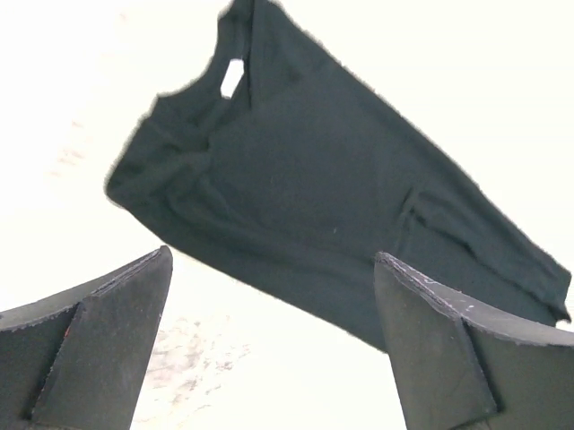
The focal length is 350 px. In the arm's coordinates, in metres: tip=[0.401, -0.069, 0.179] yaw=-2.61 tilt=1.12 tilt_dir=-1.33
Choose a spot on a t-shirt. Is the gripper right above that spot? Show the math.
T-shirt: pixel (315, 171)
Where the gripper would land: (174, 264)
Error right in the picture ~ 0.138 m
Error up in the picture ~ 0.101 m
Picture right, in the arm's axes = (cos(yaw), sin(yaw)) = (cos(-2.61), sin(-2.61)) = (-0.862, -0.507)
Picture up, in the arm's axes = (-sin(yaw), cos(yaw)) = (0.507, -0.862)
Move = error right * picture right + error up * picture up = 0.138 * (-0.862, -0.507) + 0.101 * (0.507, -0.862) = (-0.068, -0.157) m
Goal = tip + move = (0.401, -0.069) + (-0.068, -0.157) = (0.333, -0.226) m
Length of the move = sqrt((-0.068)**2 + (-0.157)**2) = 0.171 m
Lined up (within 0.02 m)? 0.171 >= 0.02, so no
